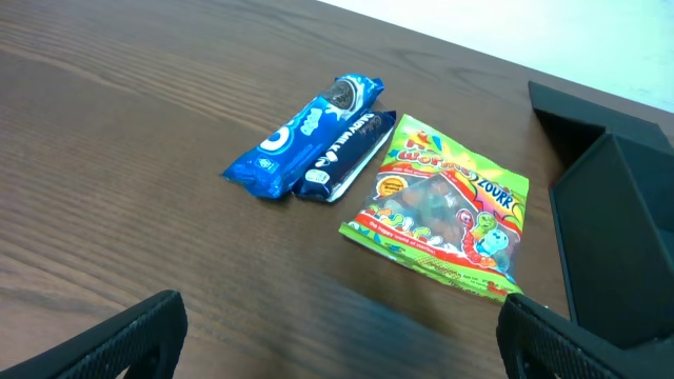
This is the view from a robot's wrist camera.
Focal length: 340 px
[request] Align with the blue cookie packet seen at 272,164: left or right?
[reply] left
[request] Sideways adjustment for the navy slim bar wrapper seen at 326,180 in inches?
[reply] 0.4 inches to the left
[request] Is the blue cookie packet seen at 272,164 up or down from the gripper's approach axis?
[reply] down
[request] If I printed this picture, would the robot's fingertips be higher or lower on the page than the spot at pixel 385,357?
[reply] higher
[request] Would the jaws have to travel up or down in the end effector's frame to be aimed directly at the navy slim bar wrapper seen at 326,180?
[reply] down
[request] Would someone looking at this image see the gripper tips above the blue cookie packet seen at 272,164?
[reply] no
